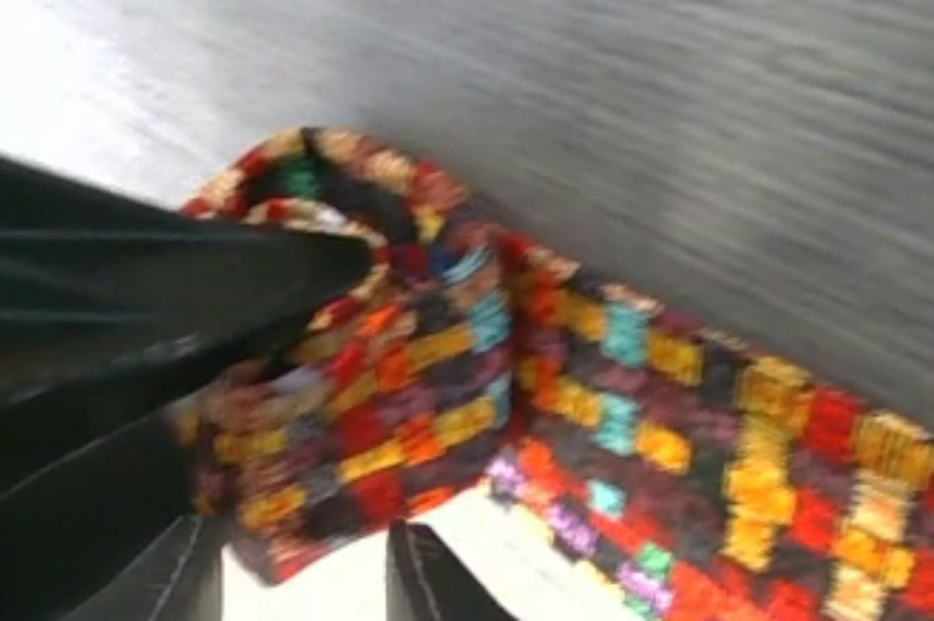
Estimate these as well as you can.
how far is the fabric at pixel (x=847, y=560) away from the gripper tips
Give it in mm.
68 mm

